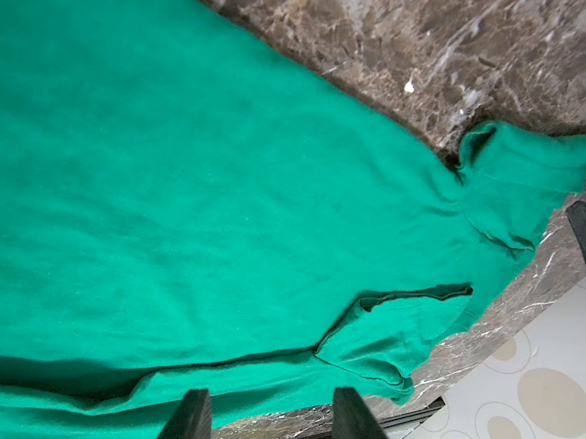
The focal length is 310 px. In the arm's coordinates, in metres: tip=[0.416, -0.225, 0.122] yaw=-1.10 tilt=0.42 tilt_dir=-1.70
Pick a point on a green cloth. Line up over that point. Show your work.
Green cloth: at (122, 211)
Going straight down, the gripper lands at: (203, 204)
Gap right in the image ~ -0.040 m
Gap up in the image ~ 0.006 m (as if seen from straight overhead; perspective puts the point's pixel below the landing spot)
Image right, in the arm's axes = (cos(yaw), sin(yaw)) = (cos(-1.10), sin(-1.10)) = (0.454, -0.891)
Image up, in the arm's axes = (-sin(yaw), cos(yaw)) = (0.891, 0.454)
Move = gap right * image right + gap up * image up = -0.040 * (0.454, -0.891) + 0.006 * (0.891, 0.454) = (-0.013, 0.038) m
Target = tip + move = (0.416, -0.225) + (-0.013, 0.038) = (0.403, -0.187) m
Length of the move = sqrt((-0.013)**2 + 0.038**2) = 0.040 m
Lined up to begin with (within 0.02 m)? 0.040 >= 0.02, so no
